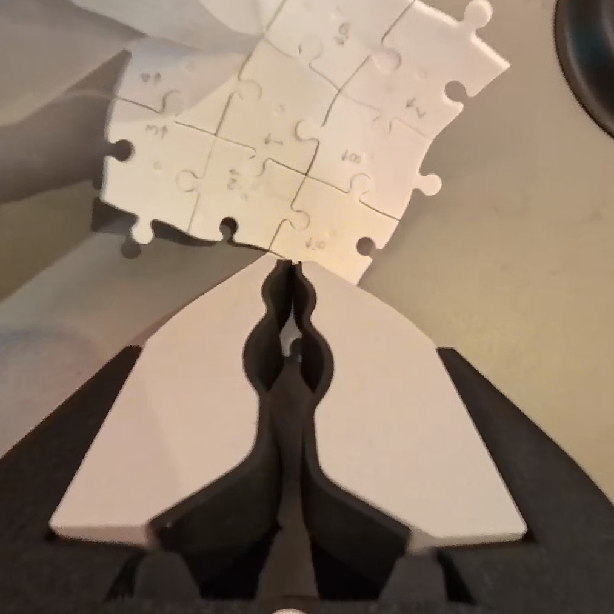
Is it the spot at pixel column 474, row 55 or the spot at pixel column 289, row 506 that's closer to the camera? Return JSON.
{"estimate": "spot at pixel column 474, row 55"}
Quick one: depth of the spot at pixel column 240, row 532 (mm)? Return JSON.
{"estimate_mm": 70}
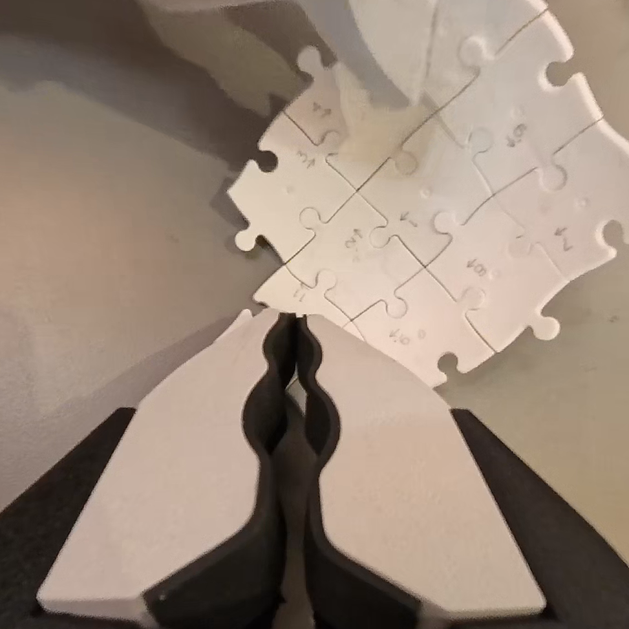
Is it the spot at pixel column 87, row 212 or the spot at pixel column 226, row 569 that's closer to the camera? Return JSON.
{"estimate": "spot at pixel column 226, row 569"}
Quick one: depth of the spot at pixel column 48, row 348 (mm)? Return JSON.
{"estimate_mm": 135}
